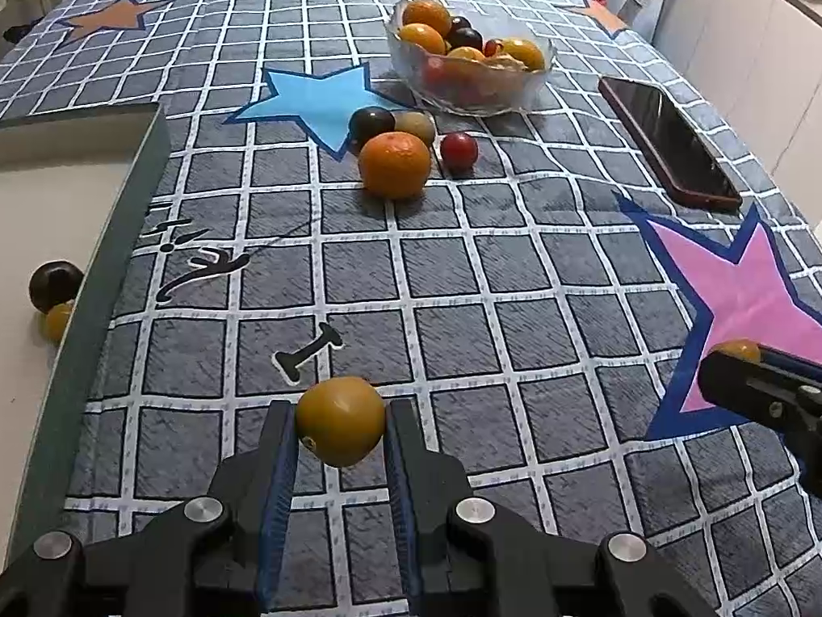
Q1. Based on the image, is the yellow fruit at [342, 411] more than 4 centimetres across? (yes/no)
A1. no

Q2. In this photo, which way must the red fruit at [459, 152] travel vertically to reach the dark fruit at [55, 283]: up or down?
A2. down

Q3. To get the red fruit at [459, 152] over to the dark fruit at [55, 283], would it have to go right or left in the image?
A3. left

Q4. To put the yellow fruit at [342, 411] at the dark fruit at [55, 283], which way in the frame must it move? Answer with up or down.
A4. up

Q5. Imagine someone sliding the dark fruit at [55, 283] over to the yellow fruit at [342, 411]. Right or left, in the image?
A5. right

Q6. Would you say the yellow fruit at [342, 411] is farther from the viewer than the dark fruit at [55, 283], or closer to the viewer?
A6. closer

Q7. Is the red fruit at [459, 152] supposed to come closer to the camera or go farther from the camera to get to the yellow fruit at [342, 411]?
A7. closer

